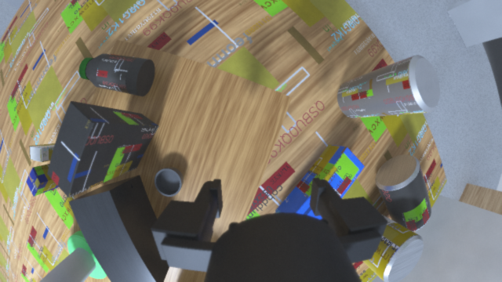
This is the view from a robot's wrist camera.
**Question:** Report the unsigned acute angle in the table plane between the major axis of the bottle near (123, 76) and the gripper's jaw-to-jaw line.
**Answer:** approx. 14°

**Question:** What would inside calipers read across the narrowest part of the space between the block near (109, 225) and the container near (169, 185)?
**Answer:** approx. 1.0 inches

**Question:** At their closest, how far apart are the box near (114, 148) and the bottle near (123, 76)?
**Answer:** approx. 0.8 inches

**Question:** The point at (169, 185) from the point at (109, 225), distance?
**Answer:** approx. 3.6 inches

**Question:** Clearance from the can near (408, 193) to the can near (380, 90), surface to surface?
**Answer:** approx. 3.5 inches

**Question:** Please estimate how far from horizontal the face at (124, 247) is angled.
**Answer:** approx. 0°

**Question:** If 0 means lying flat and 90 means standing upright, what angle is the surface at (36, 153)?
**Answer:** approx. 0°

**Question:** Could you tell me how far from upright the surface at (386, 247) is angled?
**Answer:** approx. 0°

